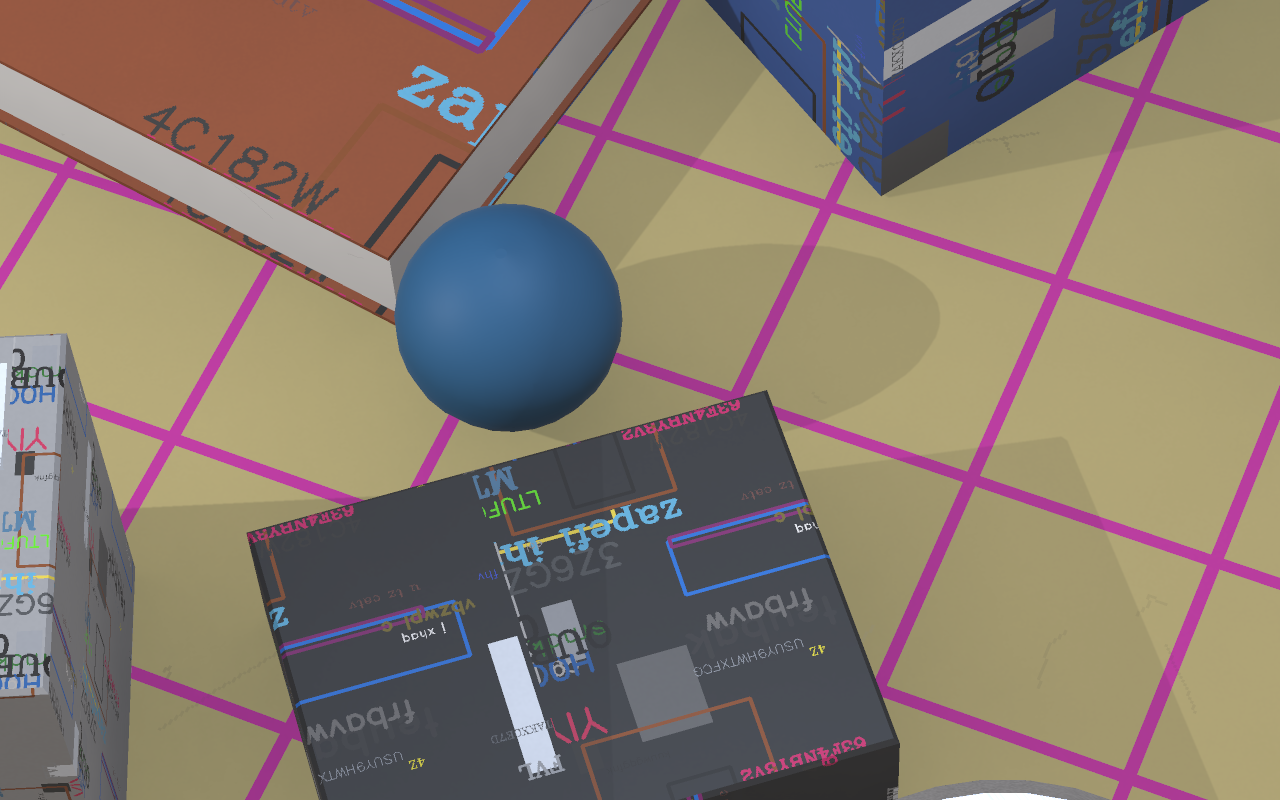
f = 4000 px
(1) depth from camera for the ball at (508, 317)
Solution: Roughly 68.1 centimeters.
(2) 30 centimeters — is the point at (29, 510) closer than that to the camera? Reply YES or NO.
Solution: NO.
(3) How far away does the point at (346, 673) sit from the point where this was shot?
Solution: Roughly 65.4 centimeters.
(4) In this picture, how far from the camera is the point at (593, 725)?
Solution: Roughly 64.7 centimeters.
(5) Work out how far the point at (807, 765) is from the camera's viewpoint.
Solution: Roughly 64.2 centimeters.
